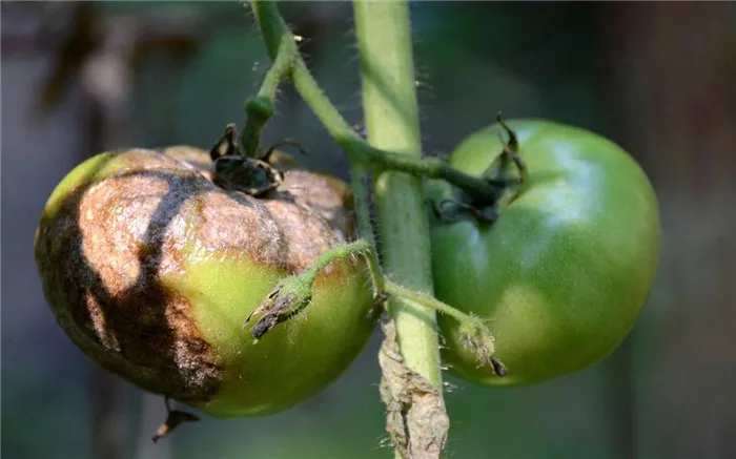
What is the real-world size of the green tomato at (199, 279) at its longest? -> about 61 millimetres
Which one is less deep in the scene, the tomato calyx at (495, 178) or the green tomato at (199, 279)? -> the green tomato
